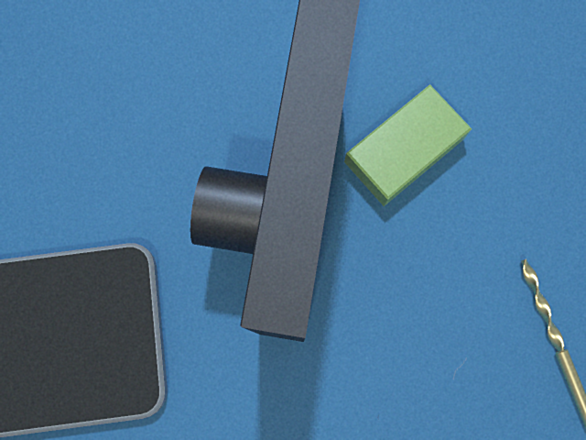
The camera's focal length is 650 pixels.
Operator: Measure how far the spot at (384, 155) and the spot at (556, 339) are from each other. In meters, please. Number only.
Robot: 0.109
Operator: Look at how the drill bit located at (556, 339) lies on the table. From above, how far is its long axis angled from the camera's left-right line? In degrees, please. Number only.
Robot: 71
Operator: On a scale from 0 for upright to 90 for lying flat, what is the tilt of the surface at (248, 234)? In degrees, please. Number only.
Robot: 49
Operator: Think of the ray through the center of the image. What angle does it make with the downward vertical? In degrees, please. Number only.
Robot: 11
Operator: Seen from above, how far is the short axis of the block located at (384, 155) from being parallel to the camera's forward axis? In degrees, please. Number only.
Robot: 40
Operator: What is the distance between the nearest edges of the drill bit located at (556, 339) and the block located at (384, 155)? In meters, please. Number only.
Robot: 0.058
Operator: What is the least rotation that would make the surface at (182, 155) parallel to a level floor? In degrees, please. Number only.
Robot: 0
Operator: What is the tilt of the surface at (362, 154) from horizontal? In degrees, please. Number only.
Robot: 0
